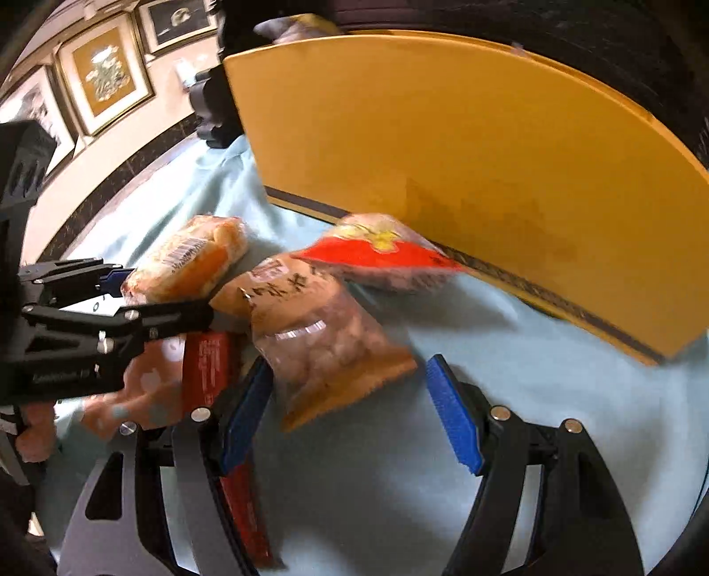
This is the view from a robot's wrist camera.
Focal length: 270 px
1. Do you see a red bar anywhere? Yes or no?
yes
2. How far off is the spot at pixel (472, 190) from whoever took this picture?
Estimated at 10.0 centimetres.
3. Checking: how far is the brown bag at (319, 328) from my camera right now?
Close to 10.9 centimetres.
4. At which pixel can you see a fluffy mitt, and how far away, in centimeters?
No fluffy mitt in view, so I can't say.
